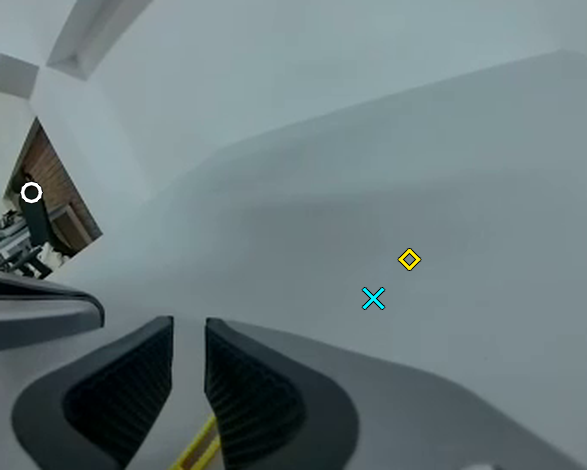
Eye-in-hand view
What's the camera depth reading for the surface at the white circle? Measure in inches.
about 44.3 in
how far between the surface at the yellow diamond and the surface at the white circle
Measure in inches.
about 80.3 in
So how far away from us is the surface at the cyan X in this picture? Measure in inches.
about 6.9 in
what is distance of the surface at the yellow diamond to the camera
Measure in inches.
about 7.5 in
